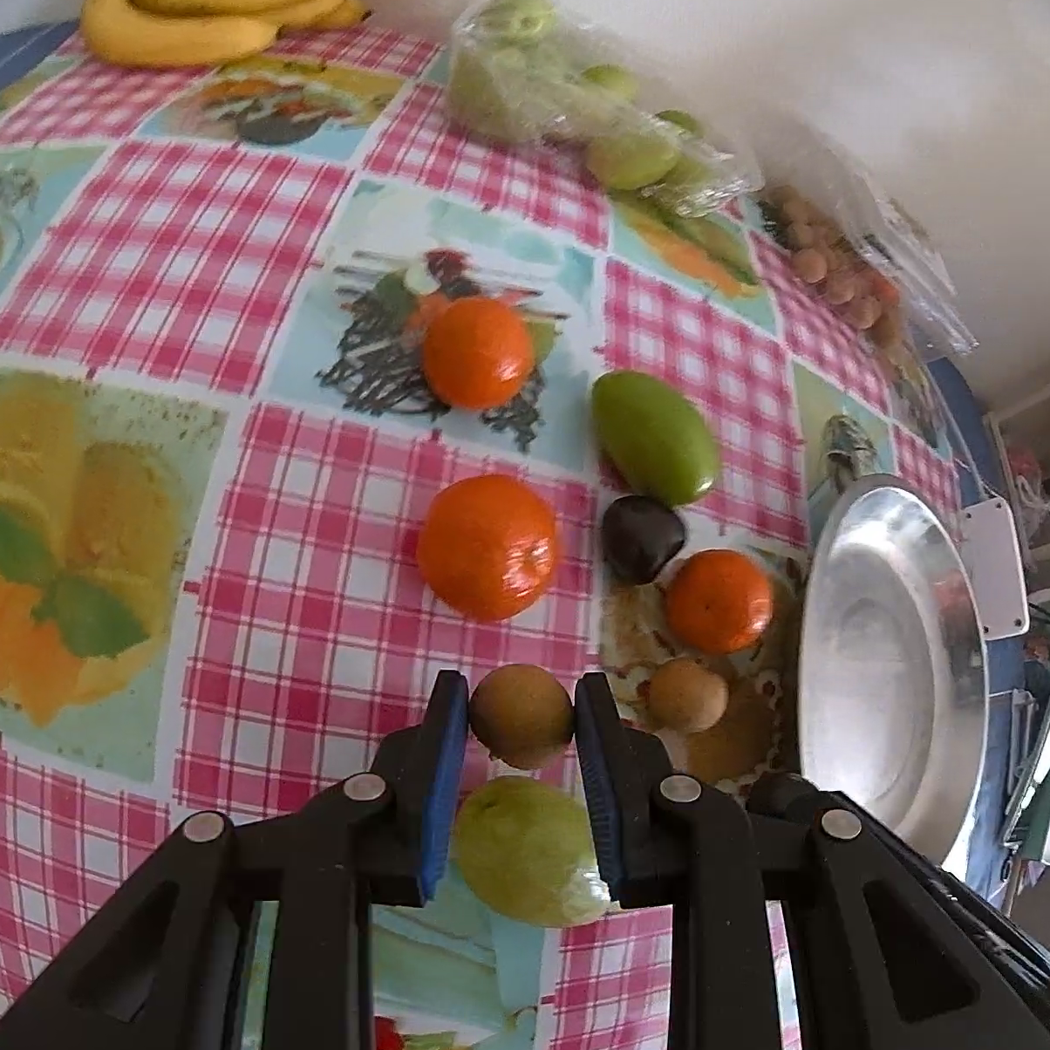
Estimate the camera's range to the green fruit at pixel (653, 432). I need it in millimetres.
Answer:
177 millimetres
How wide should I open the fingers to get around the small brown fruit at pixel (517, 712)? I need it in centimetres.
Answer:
2.3 centimetres
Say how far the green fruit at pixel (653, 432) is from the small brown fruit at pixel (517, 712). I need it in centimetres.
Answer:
10.7 centimetres
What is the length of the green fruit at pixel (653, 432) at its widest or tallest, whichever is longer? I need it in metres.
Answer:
0.055 metres
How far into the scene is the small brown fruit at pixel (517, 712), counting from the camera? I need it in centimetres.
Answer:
12.0 centimetres
